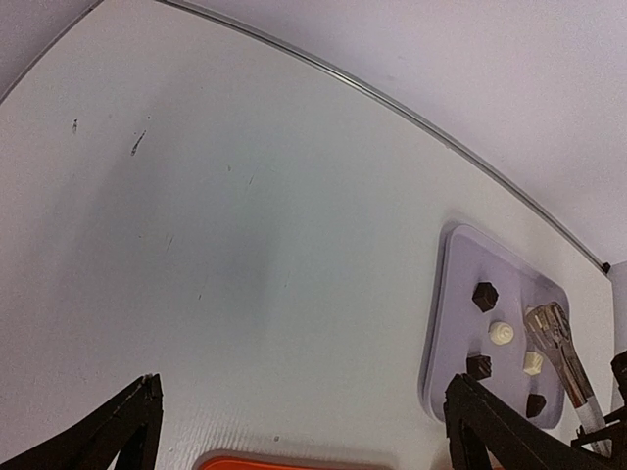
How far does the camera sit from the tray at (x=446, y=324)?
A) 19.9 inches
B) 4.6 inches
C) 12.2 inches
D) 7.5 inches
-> C
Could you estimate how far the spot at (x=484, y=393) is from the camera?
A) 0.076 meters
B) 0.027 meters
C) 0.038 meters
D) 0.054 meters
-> A
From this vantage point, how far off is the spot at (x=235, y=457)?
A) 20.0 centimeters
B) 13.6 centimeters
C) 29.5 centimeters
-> A
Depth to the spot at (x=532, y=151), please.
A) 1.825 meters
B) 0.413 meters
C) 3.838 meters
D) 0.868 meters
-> B
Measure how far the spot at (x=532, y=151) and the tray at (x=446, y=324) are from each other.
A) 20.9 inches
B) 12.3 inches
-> B
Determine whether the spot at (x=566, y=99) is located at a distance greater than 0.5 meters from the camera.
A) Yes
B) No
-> B
